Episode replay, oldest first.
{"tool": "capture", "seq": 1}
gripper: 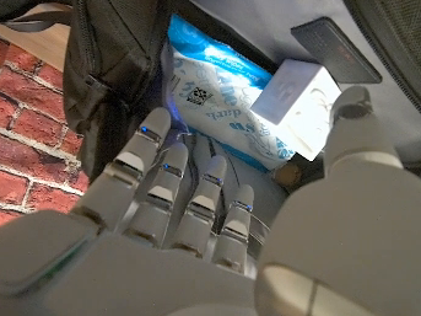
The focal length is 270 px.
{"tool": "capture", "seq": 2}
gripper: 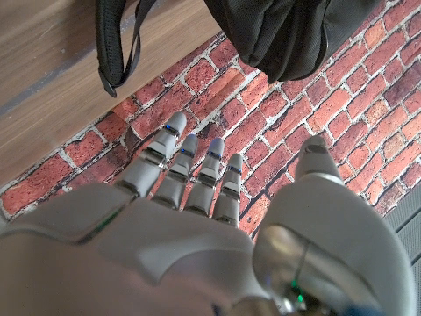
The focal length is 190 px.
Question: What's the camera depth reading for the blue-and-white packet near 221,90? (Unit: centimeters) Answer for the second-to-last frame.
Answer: 28.3 cm

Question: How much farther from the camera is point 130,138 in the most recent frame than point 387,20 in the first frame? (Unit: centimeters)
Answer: 41.5 cm

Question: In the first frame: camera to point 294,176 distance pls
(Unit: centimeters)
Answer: 40.8 cm

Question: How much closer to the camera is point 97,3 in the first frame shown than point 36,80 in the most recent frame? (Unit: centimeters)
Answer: 8.8 cm

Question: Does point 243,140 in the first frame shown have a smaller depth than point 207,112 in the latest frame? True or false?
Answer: true

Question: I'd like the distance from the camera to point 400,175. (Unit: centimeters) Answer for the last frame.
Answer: 69.6 cm

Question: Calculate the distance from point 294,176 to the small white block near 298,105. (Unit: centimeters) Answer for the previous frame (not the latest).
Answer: 21.1 cm

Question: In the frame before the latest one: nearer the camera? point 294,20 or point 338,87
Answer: point 294,20

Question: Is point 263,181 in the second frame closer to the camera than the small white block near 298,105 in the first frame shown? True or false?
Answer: false

